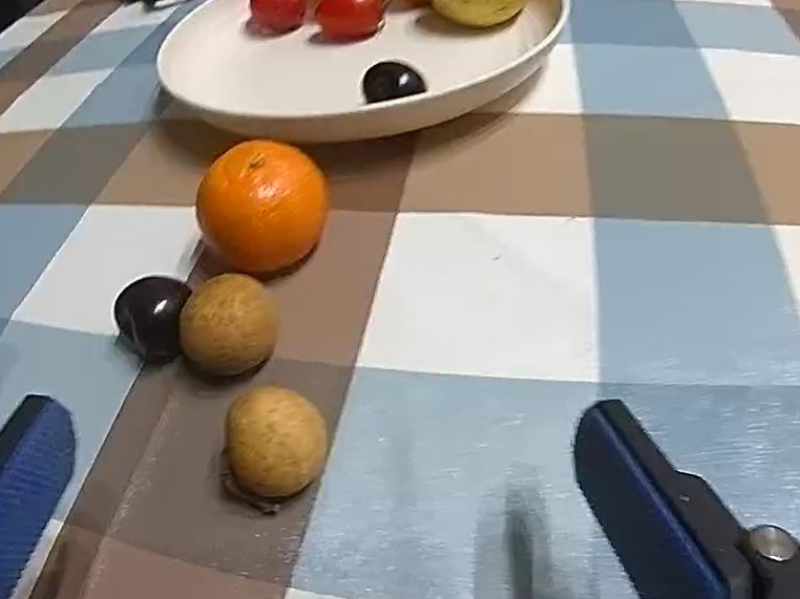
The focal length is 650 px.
**Question:** If a fog effect that thickens with distance were added to this image, which of the small red tomato @ 348,13 or the brown round fruit @ 231,321 would stay more clearly visible? Format: JSON
**Answer:** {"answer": "the brown round fruit"}

**Question:** Is it correct to say that the brown round fruit @ 231,321 sits farther from the camera than the small red tomato @ 348,13? Format: JSON
**Answer:** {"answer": "no"}

